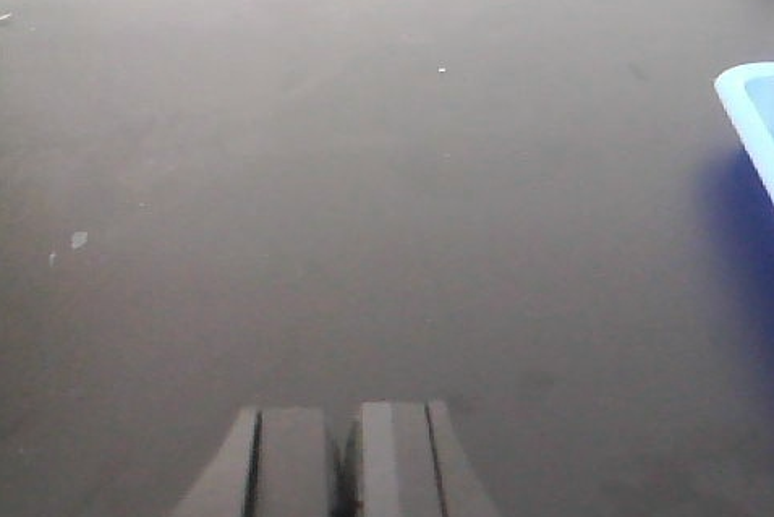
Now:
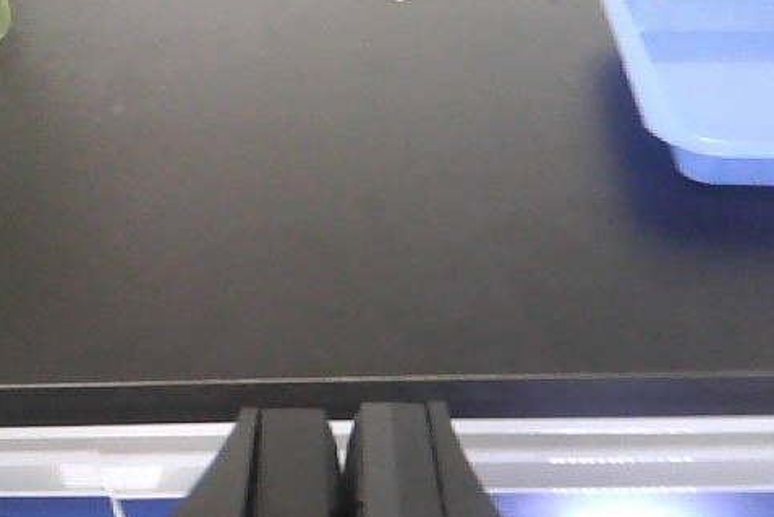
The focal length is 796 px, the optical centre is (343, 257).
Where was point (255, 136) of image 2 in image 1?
[258, 293]
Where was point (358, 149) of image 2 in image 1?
[400, 320]
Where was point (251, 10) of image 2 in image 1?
[258, 82]
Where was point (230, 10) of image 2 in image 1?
[232, 81]
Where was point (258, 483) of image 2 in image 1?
on the gripper
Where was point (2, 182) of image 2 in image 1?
out of view
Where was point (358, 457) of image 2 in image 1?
on the gripper
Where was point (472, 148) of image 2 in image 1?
[558, 324]
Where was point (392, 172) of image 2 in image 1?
[449, 366]
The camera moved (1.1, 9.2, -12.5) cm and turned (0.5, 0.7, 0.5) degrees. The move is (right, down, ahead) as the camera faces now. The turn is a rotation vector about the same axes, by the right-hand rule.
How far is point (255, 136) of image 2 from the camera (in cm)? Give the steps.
In image 1: (258, 293)
Lens distortion: small
Without the rotation = (258, 293) rotated by (-0.5, -0.7, -0.5) degrees = (248, 301)
Parallax in y = 301 - 136 = 165 px
Pixels from centre = 301 - 257 = 44 px
Depth = (focal length * move down - pixels from centre * move ahead) / parallax = (796 * 9.2 - 44 * (-12.5)) / 165 = (7323.2 - (-550)) / 165 = 7873.2 / 165 = 47.7 cm
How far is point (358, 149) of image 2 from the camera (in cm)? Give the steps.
In image 1: (400, 320)
Lens distortion: small
Without the rotation = (400, 320) rotated by (-0.5, -0.7, -0.5) degrees = (391, 326)
Parallax in y = 326 - 149 = 177 px
Pixels from centre = 326 - 257 = 69 px
Depth = (focal length * move down - pixels from centre * move ahead) / parallax = (796 * 9.2 - 69 * (-12.5)) / 177 = (7323.2 - (-862.5)) / 177 = 8185.7 / 177 = 46.2 cm
